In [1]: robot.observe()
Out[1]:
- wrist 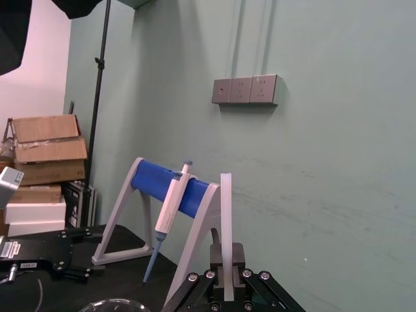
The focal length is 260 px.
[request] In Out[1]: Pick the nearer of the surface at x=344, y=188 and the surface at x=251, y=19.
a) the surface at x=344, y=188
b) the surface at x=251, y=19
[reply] a)
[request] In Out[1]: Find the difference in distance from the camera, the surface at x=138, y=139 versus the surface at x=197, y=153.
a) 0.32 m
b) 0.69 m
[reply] a)
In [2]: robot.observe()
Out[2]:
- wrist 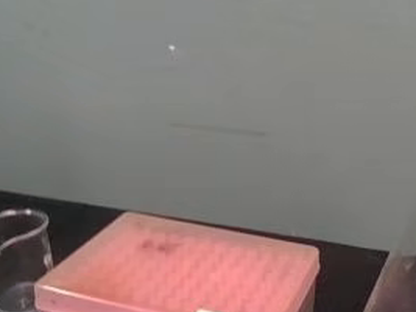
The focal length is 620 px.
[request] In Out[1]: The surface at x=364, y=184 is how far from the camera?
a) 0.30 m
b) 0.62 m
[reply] b)
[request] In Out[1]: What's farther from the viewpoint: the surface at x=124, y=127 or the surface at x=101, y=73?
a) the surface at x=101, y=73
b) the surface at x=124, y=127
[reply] b)
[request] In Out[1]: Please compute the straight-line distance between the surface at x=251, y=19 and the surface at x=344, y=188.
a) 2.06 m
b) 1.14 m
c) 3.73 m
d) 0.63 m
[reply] d)
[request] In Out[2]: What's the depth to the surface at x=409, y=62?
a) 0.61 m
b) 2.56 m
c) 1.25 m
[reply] a)
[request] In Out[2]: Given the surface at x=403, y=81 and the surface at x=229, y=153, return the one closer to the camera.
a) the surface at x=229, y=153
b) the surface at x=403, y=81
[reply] b)
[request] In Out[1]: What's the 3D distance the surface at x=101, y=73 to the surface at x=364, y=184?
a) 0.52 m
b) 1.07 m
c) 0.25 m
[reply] b)
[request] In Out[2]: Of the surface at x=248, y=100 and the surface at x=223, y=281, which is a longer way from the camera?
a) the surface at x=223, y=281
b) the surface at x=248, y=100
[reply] b)
